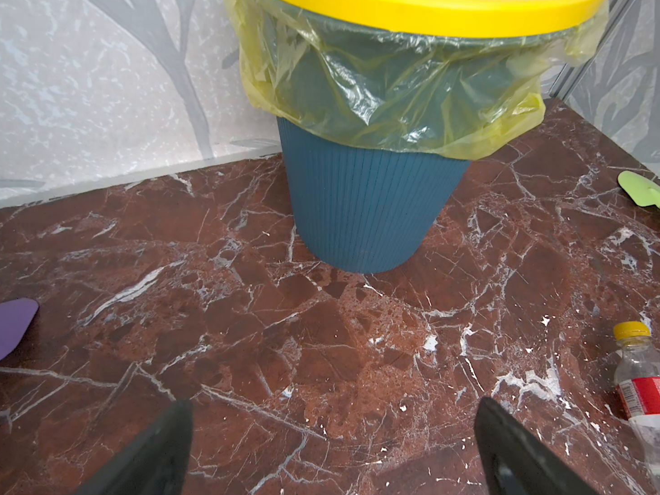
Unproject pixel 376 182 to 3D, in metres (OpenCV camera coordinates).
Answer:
(0.040, -0.052, 0.263)

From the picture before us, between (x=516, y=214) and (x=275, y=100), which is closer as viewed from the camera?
(x=275, y=100)

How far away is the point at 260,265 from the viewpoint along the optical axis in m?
0.410

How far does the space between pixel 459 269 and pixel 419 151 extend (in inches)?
9.95

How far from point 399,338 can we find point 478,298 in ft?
0.401

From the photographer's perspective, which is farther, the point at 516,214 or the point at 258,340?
the point at 516,214

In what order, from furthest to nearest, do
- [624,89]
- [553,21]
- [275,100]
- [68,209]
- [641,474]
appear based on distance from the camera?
[624,89]
[68,209]
[641,474]
[275,100]
[553,21]

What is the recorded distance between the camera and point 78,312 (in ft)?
1.194

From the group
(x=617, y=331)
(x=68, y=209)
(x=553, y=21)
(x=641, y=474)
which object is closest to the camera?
(x=553, y=21)

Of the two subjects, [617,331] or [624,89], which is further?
[624,89]

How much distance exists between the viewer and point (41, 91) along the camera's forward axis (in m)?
0.391

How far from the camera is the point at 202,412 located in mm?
313

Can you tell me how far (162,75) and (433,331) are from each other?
0.487m

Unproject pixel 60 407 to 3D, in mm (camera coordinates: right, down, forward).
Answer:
(-270, 150, 310)

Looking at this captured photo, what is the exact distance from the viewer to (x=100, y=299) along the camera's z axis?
37.3 cm

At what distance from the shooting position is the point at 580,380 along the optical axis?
0.347 m

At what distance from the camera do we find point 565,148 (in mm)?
582

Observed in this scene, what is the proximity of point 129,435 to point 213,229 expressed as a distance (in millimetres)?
240

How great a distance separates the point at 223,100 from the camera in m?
0.482

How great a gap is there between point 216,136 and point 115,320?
1.014ft

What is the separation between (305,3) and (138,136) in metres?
0.428

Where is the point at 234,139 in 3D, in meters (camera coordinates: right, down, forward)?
(-0.168, -0.178, 0.537)

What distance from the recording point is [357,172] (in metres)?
0.259
